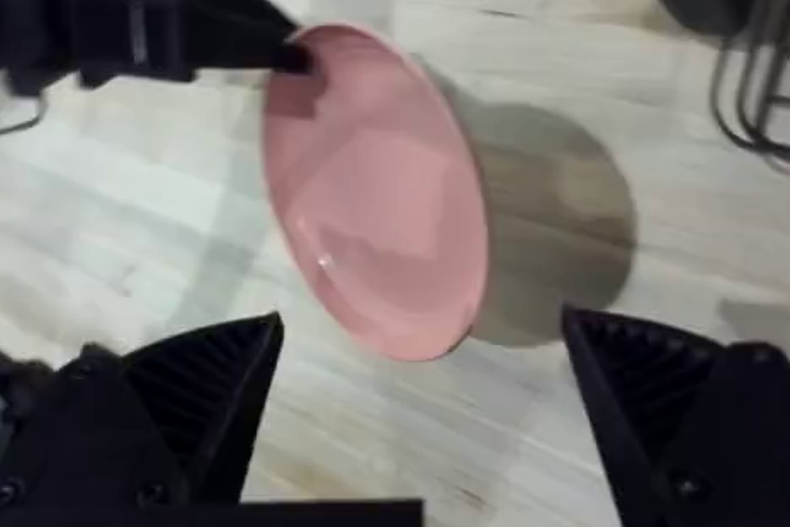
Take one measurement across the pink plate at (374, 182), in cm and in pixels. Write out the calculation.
Physical size ≈ 16.9 cm
Edges: (309, 29), (444, 353)
Apparent size = √((444 - 309)² + (353 - 29)²) = 351 px
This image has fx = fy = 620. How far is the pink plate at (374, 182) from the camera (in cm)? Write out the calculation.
Distance from the camera = focal length × physical size / apparent size = 620 × 16.9 / 351 = 29.9 cm
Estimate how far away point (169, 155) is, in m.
0.618
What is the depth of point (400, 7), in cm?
48.6
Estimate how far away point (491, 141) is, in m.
0.446
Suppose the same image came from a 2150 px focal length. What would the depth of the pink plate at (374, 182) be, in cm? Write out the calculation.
Distance from the camera = focal length × physical size / apparent size = 2150 × 16.9 / 351 = 103.5 cm
